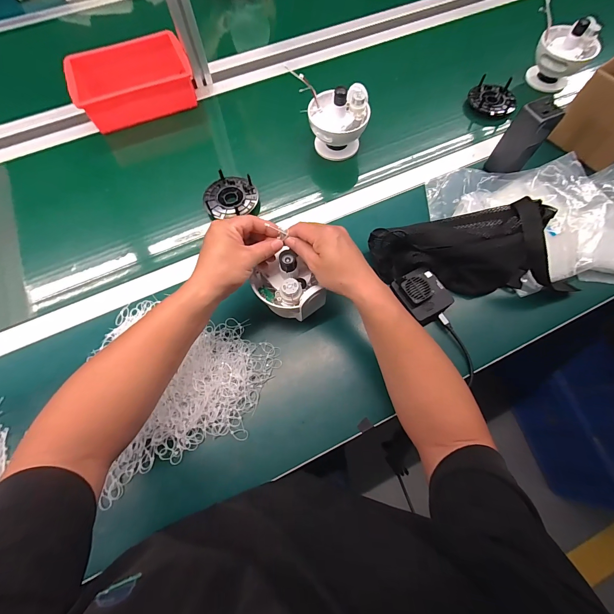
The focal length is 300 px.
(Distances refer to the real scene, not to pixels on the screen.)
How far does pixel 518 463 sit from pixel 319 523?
1.121 meters

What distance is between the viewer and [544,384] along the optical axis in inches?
33.81

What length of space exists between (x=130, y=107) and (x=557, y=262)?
0.866 metres

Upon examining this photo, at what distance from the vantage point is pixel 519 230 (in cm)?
43.3

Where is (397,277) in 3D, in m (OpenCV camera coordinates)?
(0.144, -0.046, 0.477)

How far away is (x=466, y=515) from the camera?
0.253 m

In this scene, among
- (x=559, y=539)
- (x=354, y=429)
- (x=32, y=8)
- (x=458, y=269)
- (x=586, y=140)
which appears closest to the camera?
(x=354, y=429)

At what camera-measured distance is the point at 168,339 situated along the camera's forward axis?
0.327 metres

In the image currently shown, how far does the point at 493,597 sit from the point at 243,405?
0.325m

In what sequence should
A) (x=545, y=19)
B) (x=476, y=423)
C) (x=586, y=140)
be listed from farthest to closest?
1. (x=545, y=19)
2. (x=586, y=140)
3. (x=476, y=423)

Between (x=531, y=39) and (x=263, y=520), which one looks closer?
(x=263, y=520)

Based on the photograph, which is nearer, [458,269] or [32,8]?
[458,269]

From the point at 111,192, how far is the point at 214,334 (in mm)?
537

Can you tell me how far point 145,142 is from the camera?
723 mm

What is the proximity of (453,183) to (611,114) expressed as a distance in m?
0.265

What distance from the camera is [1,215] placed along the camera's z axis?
564mm

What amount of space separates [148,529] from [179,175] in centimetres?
79.2

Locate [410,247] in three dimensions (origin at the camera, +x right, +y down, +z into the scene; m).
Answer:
(0.165, -0.096, 0.477)

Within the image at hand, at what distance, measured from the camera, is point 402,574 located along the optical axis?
21.3 cm

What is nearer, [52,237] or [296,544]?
[296,544]

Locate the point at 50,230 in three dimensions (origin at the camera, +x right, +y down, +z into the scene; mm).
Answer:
(-539, -161, 628)

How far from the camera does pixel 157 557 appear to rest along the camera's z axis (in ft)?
0.850

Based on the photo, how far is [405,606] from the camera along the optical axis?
19.3cm
